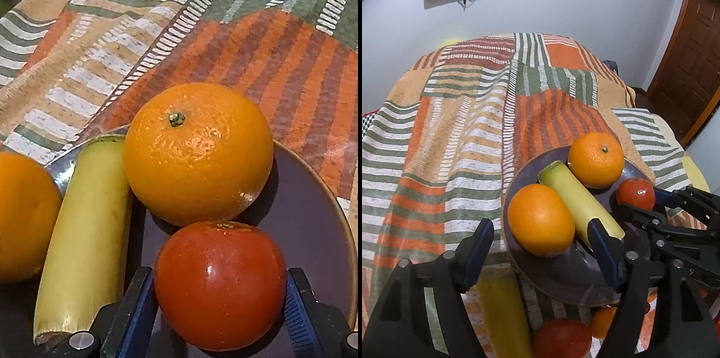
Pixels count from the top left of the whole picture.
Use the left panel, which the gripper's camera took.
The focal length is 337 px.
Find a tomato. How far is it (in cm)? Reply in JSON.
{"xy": [220, 286], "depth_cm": 9.4}
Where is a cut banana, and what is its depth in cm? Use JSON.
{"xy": [88, 235], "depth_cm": 13.0}
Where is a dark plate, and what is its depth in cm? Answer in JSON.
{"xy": [322, 216], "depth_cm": 13.8}
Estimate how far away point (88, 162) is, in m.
0.159
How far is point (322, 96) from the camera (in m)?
0.202
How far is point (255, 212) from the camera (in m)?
0.153
